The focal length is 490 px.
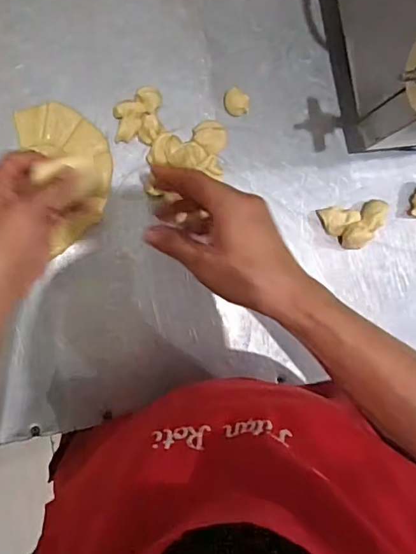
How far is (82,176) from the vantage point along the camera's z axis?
1.444ft

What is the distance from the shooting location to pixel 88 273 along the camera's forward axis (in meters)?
0.565

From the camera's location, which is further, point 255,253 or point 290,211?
point 290,211

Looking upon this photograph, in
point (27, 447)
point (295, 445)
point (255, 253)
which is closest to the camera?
point (295, 445)

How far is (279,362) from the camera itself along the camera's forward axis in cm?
58.6

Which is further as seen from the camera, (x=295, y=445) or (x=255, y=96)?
(x=255, y=96)

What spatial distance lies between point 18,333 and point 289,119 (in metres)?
0.408

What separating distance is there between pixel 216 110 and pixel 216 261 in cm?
26.0

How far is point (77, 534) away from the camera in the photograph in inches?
11.36

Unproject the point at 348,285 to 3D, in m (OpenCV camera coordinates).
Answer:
(0.158, 0.007, 0.594)

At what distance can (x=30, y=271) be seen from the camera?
1.325 ft

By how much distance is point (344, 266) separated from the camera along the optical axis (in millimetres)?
591

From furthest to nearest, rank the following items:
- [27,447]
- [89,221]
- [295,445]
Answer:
[27,447] → [89,221] → [295,445]

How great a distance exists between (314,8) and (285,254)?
368 mm

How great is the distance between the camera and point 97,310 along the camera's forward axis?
57.1 cm

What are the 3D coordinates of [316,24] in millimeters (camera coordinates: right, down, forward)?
(135, -314, 595)

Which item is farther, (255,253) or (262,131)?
(262,131)

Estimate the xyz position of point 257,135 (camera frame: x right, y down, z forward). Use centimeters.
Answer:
(6.0, -17.2, 58.7)

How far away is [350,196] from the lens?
1.939 feet

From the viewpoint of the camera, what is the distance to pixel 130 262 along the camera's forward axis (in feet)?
1.864

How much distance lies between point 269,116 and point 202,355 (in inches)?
11.59

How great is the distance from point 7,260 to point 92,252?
0.183 meters

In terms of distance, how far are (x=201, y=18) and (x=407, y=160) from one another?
0.983 feet
